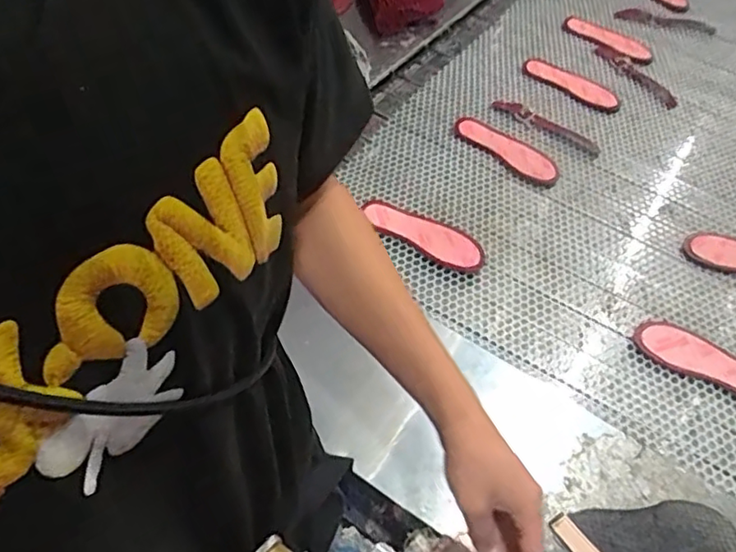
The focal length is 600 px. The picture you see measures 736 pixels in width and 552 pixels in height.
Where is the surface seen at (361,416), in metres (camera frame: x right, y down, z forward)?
(-0.008, 0.184, 0.789)

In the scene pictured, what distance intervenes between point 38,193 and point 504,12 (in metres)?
1.495

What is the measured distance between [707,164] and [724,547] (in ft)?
2.436

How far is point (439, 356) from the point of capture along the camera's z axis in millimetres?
497

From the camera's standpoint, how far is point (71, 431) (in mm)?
244

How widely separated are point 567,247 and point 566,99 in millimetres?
422

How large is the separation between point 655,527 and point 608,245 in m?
0.501

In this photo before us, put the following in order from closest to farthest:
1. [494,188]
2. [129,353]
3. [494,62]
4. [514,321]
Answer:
[129,353]
[514,321]
[494,188]
[494,62]

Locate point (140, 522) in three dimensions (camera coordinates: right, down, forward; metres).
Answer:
(-0.113, 0.124, 0.311)

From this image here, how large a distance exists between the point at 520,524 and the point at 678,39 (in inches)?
56.32

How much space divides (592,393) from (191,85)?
77.9 centimetres

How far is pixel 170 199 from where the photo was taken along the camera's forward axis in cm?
24.0

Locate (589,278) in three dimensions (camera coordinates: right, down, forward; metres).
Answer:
(0.378, 0.004, 0.996)

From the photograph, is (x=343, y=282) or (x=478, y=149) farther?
(x=478, y=149)

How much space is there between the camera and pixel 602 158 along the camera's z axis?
1.164 m

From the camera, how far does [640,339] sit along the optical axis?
89.7 centimetres

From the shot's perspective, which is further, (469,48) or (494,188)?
(469,48)

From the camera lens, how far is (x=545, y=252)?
1022 mm

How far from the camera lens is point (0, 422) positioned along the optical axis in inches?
8.57

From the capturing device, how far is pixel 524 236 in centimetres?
104.4

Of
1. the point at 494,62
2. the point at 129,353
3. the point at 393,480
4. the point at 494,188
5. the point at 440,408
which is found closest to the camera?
the point at 129,353

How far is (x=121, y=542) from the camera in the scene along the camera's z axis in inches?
11.99

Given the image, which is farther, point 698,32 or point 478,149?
point 698,32
